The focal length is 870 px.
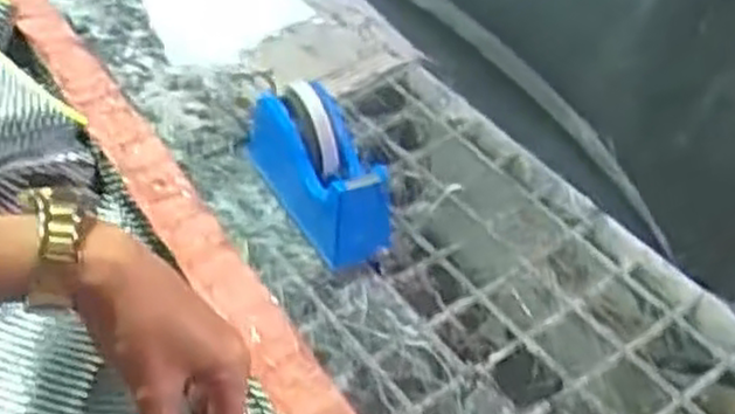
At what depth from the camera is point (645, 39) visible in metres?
1.427

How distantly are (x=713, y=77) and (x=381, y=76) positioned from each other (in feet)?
2.363

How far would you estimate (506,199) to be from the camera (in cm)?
76.4

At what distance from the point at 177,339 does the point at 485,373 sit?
292 mm

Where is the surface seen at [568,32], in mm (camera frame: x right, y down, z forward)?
(368, -320, 1584)

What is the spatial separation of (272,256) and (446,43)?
41.07 inches

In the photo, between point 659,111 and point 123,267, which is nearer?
point 123,267

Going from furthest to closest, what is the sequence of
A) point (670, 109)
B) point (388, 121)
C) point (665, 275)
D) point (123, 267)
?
1. point (670, 109)
2. point (388, 121)
3. point (665, 275)
4. point (123, 267)

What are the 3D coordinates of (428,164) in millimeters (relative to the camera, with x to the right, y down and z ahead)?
(57, -40, 810)

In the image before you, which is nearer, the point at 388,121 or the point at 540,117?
the point at 388,121

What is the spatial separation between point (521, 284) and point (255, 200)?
24.2 centimetres

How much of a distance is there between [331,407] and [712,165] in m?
1.068

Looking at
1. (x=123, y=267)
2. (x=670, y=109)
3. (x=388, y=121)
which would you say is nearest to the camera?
(x=123, y=267)

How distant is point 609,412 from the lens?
609 millimetres

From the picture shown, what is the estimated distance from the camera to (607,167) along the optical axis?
148.1cm

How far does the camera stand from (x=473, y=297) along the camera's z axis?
682 mm

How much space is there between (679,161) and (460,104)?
72.1 cm

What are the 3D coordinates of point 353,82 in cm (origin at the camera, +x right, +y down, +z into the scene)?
(-1.4, -12.5, 86.9)

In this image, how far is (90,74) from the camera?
0.694 meters

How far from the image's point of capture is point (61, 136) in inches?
24.35

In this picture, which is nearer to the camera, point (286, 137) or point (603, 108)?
point (286, 137)

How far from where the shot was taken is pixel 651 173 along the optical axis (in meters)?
1.470

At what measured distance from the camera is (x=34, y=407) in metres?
0.535
